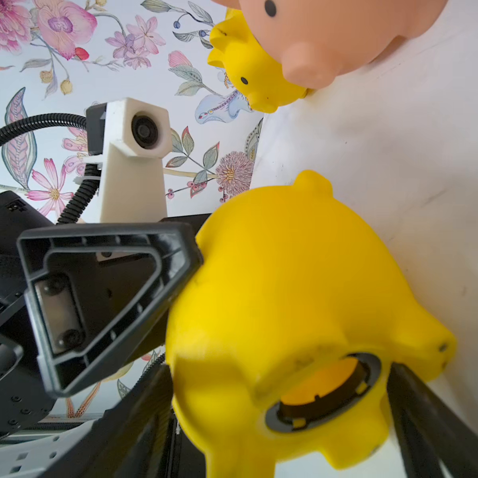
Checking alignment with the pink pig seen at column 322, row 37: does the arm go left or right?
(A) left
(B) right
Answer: B
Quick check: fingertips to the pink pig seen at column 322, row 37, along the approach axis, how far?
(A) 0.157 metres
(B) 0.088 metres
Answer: B
